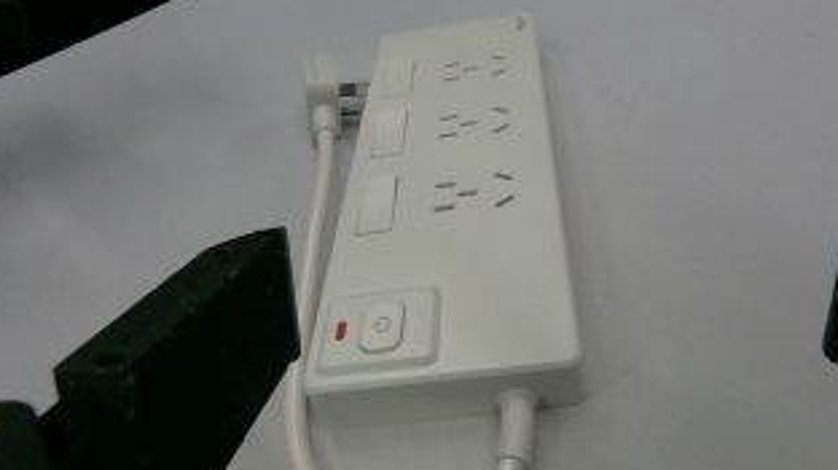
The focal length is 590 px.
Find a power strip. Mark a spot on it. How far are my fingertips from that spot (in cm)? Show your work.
Where the fingertips would meet: pixel (555, 243), depth ≈ 11.2 cm
Power strip: pixel (449, 315), depth ≈ 18.5 cm
Ahead = object depth − fingertip depth = 18.5 − 11.2 = 7.3 cm
Right of the fingertips ≈ -2.8 cm
Down from the fingertips ≈ 2.7 cm
Total distance = √(ahead² + right² + down²) = √(7.3² + (-2.8)² + 2.7²) = 8.3 cm
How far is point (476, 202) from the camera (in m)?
0.220
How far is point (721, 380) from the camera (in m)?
0.183
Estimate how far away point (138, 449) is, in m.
0.060
